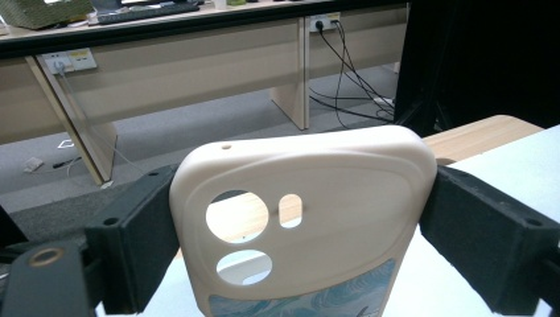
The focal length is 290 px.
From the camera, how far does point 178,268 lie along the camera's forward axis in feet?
1.071

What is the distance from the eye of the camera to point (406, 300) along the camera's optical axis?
283 millimetres

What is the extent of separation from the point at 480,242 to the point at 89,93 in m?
1.651

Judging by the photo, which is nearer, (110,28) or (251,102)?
(110,28)

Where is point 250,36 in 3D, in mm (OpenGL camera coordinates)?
(-150, 631, -1469)

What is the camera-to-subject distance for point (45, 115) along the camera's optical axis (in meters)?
1.339

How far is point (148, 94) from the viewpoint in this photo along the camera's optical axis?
147.1 centimetres

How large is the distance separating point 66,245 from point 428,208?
10.0 centimetres

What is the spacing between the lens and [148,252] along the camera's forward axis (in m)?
0.072

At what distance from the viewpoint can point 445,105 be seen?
55.01 inches

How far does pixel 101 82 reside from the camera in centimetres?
136.0

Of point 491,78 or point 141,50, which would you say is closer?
point 491,78

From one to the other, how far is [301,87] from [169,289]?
1544mm

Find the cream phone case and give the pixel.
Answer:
(304,218)

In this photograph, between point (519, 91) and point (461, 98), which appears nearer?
point (519, 91)

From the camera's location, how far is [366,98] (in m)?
2.146

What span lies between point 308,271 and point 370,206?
0.102 ft

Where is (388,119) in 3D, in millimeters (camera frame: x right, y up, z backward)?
(718, 259, -1873)
